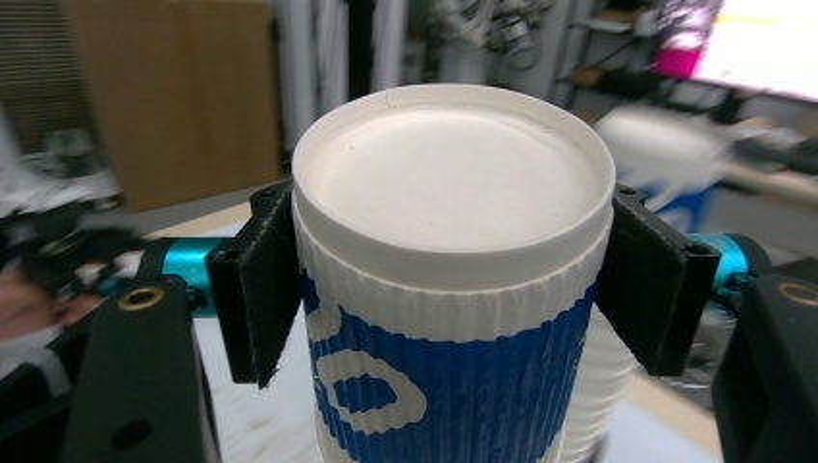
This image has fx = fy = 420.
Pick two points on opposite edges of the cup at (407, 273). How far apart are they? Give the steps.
Actual size ≈ 5.4 cm
Edge pixels: (303, 273), (597, 273)
Size in the image = 597 - 303 = 294 px
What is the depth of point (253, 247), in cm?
7.6
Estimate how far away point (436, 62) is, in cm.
322.9
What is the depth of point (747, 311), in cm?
6.6
